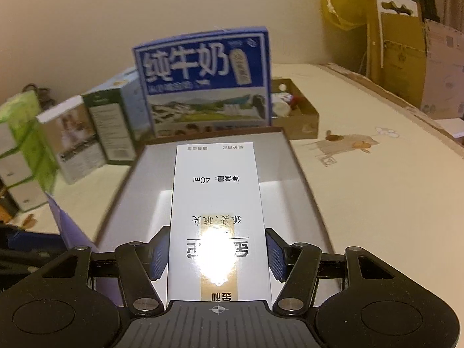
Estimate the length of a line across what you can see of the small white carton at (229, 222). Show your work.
Actual span ≈ 5.1 cm
Edges: (171, 221), (264, 224)
Span in the image = √((264 − 171)² + (224 − 221)²) = 93 px
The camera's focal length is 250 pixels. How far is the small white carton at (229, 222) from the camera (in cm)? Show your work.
Depth = focal length × actual span / span in the image = 250 × 5.1 / 93 = 13.7 cm
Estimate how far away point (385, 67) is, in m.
0.810
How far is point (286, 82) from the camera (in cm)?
83.1
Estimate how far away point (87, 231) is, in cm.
42.6
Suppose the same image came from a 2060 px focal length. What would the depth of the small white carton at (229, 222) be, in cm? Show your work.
Depth = focal length × actual span / span in the image = 2060 × 5.1 / 93 = 113.0 cm
